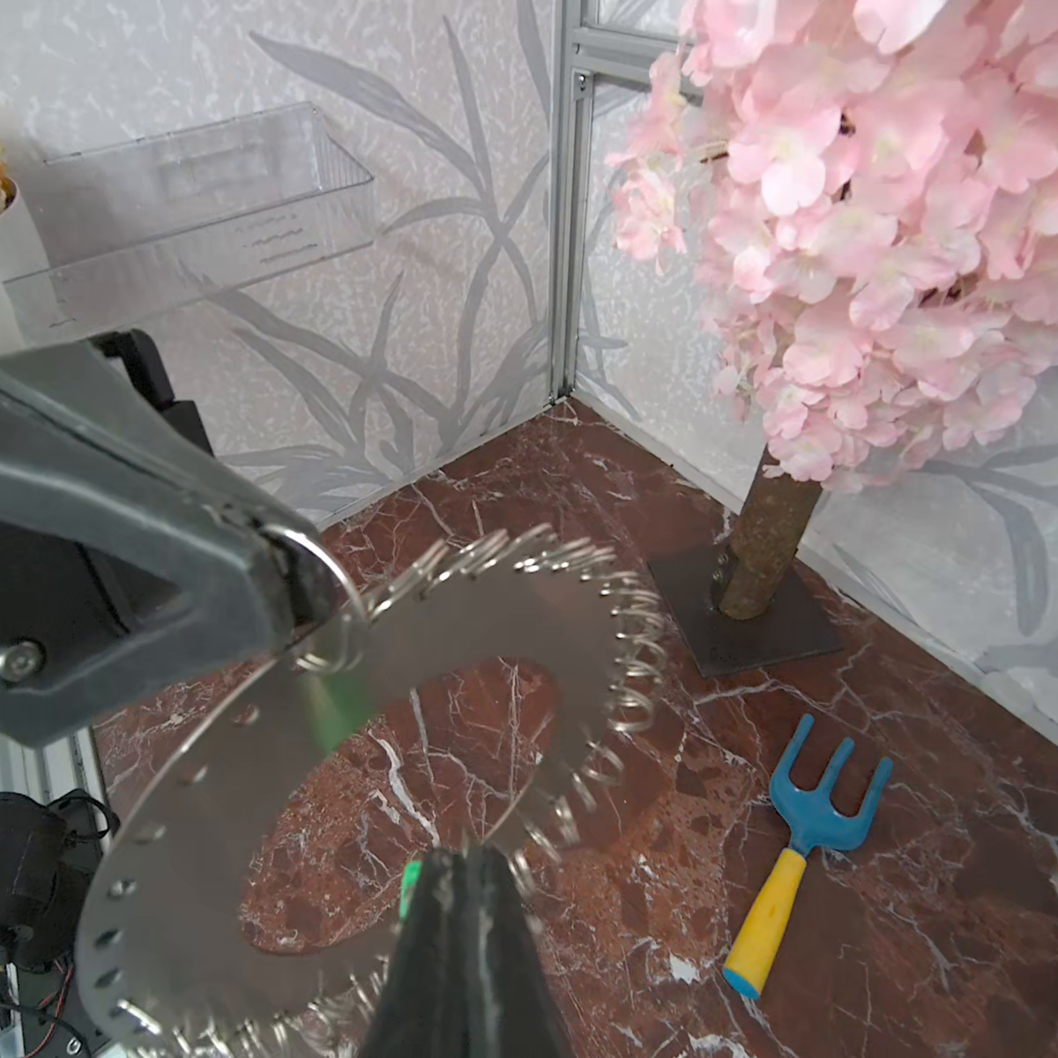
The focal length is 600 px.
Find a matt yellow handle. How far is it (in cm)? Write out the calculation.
Location: (753, 953)
Edges: (738, 991), (794, 851)
Size in the image = sqrt((794 - 738)**2 + (991 - 851)**2) = 151 px
Actual size ~ 10.2 cm
Distance from the camera = focal length * actual size / size in the image = 600 * 10.2 / 151 = 40.5 cm
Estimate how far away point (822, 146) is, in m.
0.23
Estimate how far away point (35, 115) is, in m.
0.45
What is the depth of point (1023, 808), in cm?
47.6
